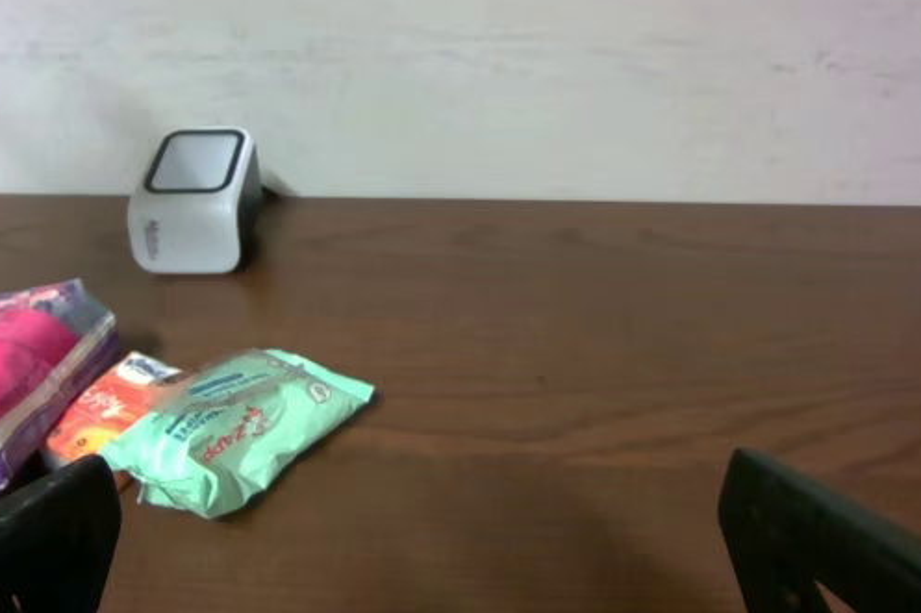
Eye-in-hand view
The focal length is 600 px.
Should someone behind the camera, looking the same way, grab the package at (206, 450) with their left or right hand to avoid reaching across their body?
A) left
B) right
A
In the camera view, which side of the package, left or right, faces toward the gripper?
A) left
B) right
B
